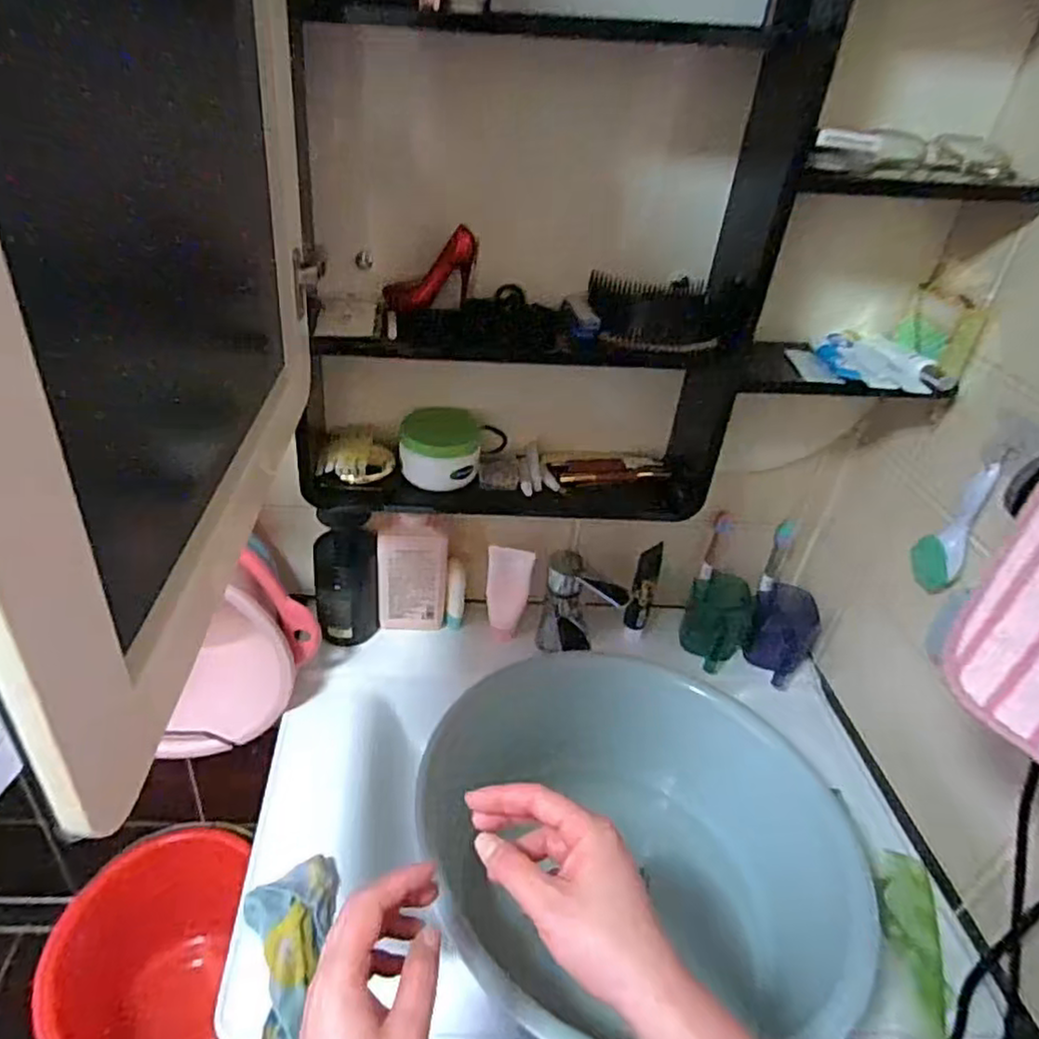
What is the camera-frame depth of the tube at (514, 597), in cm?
91.0
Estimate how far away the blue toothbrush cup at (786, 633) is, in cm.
90.7
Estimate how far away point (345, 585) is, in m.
0.861
